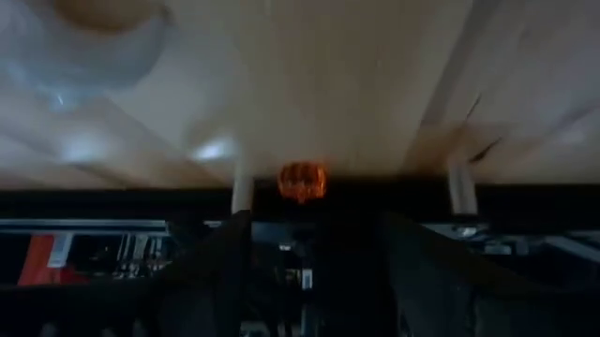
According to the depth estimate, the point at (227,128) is 10 cm from the camera.
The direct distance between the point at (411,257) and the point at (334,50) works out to 6 cm.
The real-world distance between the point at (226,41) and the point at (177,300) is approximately 5 cm.
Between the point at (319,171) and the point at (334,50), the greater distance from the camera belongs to the point at (319,171).
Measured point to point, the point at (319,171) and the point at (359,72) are 7 cm apart.
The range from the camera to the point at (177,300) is 5 cm.
